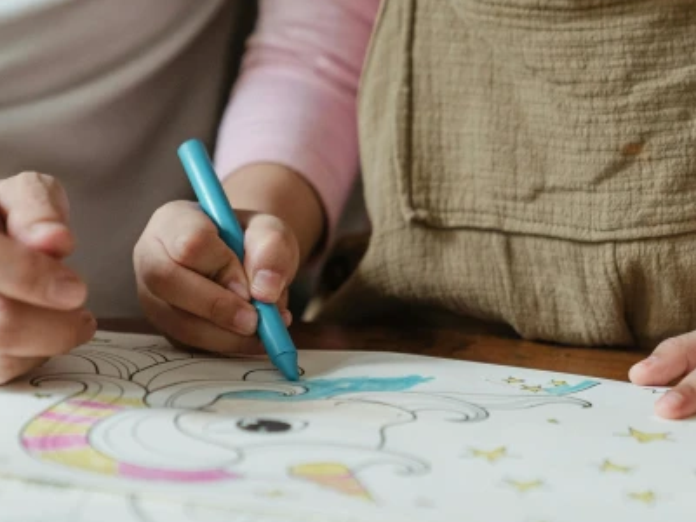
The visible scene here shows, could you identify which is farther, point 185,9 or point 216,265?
point 185,9

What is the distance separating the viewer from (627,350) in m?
0.68

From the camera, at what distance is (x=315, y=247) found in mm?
809

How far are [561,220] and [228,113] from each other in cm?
26

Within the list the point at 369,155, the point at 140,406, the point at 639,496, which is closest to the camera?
the point at 639,496

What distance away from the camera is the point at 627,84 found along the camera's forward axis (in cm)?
67

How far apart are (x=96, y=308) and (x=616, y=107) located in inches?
16.8

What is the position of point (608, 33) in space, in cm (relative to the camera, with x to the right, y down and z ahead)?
(15, -13, 67)

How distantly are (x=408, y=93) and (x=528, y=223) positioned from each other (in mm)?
114

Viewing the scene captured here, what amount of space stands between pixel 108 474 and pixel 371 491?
97mm

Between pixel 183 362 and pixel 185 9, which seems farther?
pixel 185 9

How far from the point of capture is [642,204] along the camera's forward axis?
0.67 m

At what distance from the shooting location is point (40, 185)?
1.77ft

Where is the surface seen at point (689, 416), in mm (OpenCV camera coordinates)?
(152, 69, 522)

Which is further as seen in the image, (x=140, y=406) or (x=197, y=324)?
(x=197, y=324)

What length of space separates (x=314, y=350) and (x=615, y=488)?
0.75 ft

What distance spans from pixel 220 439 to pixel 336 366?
0.14 meters

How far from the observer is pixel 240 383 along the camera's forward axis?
21.9 inches

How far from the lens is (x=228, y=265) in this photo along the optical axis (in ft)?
1.98

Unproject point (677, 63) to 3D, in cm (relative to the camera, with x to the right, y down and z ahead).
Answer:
(19, -11, 66)

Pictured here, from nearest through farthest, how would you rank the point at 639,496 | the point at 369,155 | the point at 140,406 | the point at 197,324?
the point at 639,496 → the point at 140,406 → the point at 197,324 → the point at 369,155

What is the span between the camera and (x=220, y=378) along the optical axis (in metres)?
0.56

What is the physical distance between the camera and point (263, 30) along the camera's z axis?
83 cm
